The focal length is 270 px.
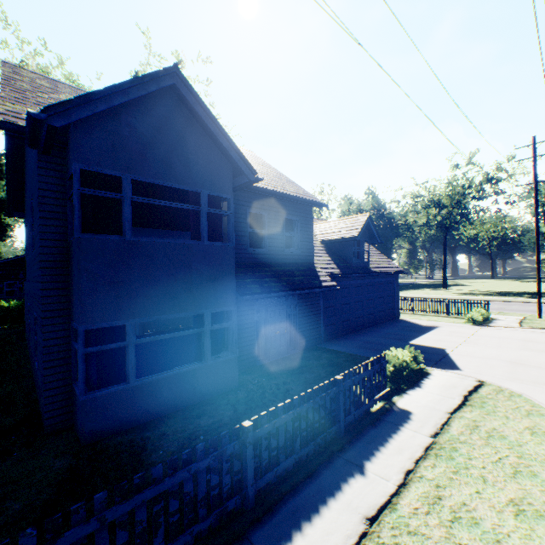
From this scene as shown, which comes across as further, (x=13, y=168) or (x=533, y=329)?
(x=533, y=329)

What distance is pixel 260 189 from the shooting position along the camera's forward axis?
10.4 metres

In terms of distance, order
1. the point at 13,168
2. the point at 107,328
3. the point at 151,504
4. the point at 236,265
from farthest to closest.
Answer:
1. the point at 13,168
2. the point at 236,265
3. the point at 107,328
4. the point at 151,504

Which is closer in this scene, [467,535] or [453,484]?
[467,535]

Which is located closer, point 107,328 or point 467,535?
point 467,535

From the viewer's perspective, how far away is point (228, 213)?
28.2 feet

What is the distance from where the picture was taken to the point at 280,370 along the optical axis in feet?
33.0

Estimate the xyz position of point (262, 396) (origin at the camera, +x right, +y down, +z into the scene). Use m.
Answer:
(-0.29, 3.61, 7.95)

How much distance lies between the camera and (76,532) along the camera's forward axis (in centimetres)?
269

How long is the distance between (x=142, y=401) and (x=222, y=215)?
5727mm

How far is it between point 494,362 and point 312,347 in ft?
22.5

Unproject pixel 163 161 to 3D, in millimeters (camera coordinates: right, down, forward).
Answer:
(-2877, -2922, 7164)

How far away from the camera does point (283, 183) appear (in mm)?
13297

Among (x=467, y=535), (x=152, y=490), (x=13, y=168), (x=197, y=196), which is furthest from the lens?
(x=13, y=168)

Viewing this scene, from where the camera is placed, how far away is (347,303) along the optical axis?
15.4m

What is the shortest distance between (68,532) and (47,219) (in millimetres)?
6274

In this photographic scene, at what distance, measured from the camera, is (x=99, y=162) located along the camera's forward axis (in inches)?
243

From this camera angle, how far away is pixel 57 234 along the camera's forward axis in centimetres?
653

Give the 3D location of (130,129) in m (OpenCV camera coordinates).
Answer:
(-3.45, -3.49, 6.64)

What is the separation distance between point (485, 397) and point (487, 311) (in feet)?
47.3

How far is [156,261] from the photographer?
699 centimetres

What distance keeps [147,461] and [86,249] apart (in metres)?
4.53

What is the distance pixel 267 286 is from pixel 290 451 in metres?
5.56
